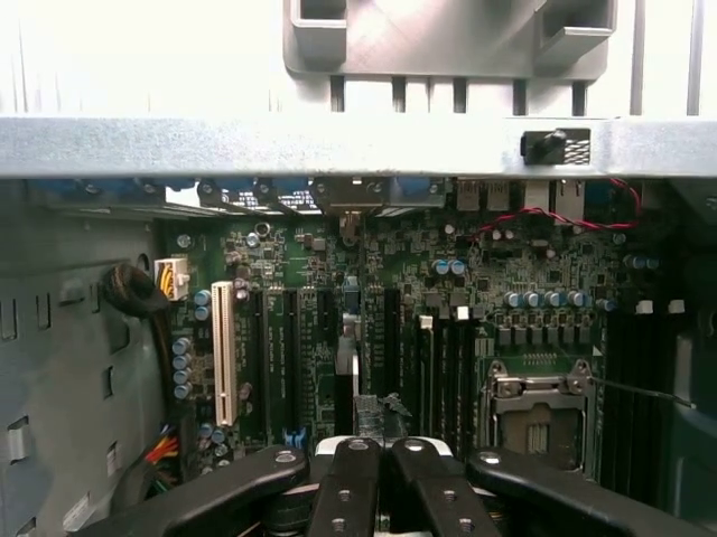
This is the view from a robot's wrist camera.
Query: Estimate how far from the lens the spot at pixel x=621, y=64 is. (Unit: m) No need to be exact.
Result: It's roughly 0.29 meters from the lens.
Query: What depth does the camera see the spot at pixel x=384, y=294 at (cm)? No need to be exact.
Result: That's 27 centimeters.
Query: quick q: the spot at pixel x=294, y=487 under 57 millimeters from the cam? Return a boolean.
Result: False
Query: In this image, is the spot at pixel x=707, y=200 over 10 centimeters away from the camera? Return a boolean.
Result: True
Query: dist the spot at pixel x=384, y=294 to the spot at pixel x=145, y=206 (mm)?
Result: Around 150 millimeters, point to point.
